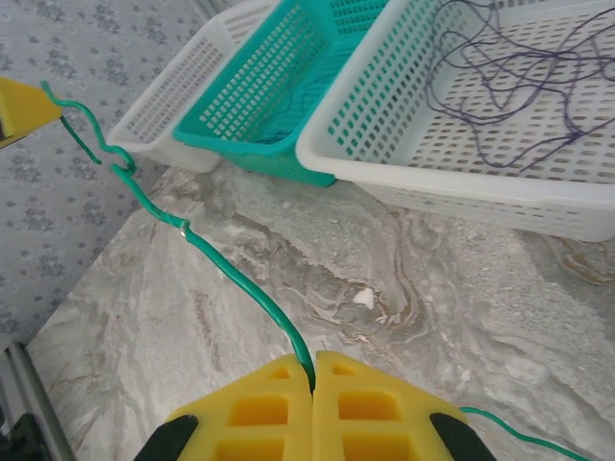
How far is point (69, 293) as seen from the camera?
636 mm

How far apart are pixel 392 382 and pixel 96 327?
1.874 ft

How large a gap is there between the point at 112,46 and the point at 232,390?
779mm

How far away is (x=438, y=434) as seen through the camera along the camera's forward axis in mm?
57

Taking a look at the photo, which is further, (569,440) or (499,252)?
(499,252)

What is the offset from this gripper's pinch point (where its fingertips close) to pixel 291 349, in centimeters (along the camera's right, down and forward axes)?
(-1.7, 7.3, 25.0)

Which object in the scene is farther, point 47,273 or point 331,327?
point 47,273

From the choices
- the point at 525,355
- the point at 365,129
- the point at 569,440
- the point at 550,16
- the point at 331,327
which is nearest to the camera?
the point at 569,440

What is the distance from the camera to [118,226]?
0.738m

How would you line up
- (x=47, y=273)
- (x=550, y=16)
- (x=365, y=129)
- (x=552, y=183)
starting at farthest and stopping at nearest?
(x=47, y=273) > (x=550, y=16) > (x=365, y=129) > (x=552, y=183)

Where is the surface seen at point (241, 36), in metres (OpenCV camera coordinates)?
(-0.134, -0.388, 0.741)

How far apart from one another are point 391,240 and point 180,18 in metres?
0.673

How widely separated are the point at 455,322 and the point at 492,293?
0.116ft

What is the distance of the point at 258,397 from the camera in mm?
71

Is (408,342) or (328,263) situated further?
(328,263)

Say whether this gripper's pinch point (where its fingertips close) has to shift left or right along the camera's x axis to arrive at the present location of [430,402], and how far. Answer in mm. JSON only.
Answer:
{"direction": "right", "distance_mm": 21}

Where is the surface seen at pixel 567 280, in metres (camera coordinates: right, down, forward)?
(0.180, 0.035, 0.258)

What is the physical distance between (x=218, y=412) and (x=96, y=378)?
499mm

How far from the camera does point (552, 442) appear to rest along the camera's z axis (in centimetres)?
21.6

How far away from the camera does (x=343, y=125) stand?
0.348 m

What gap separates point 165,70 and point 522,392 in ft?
2.494

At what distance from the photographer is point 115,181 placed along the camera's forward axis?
717mm

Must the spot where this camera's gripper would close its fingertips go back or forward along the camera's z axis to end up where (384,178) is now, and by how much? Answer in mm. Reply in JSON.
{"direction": "forward", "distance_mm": 160}

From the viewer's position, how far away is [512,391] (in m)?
0.239

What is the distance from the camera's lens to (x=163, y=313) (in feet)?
1.546

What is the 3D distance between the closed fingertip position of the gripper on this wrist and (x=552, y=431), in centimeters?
20.7

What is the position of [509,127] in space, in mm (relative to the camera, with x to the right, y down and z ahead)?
(186, -96, 345)
